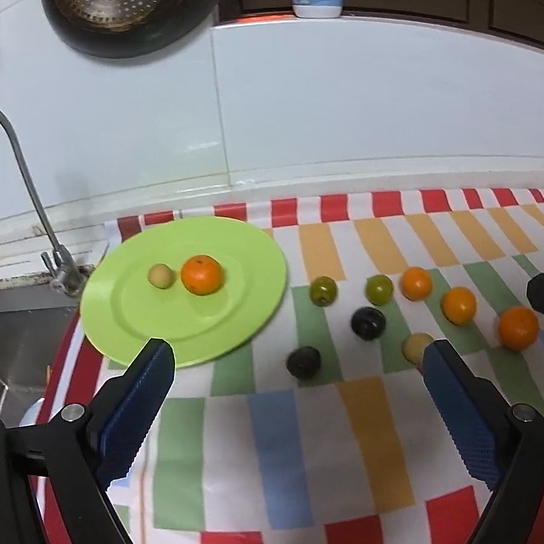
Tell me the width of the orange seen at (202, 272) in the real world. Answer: It's about 4.2 centimetres across.
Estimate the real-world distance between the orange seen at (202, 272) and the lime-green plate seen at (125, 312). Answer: ~9.3 centimetres
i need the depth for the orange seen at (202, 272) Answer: I'd estimate 30.9 centimetres.
